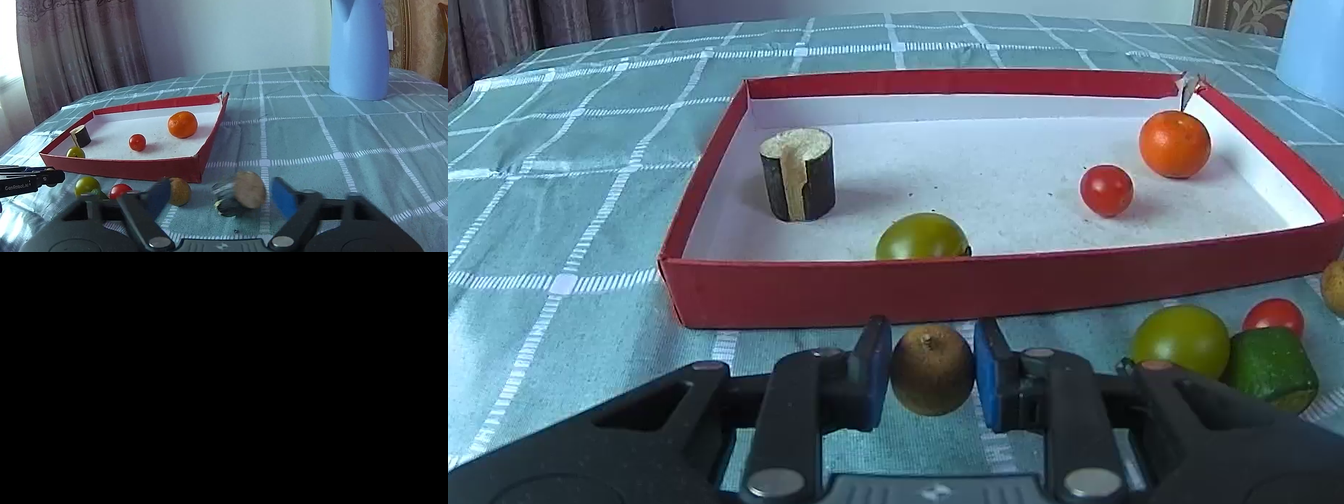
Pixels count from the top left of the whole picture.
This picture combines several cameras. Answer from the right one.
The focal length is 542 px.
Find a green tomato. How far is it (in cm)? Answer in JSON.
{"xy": [922, 237], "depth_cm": 19.4}
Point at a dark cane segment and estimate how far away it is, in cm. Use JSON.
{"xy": [799, 173], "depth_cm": 23.5}
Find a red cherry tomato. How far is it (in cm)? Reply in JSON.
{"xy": [1273, 317], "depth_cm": 17.5}
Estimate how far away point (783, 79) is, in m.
0.327
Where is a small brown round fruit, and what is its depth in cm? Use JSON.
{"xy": [933, 371], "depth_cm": 12.7}
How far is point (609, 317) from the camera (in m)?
0.186
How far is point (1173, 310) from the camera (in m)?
0.167
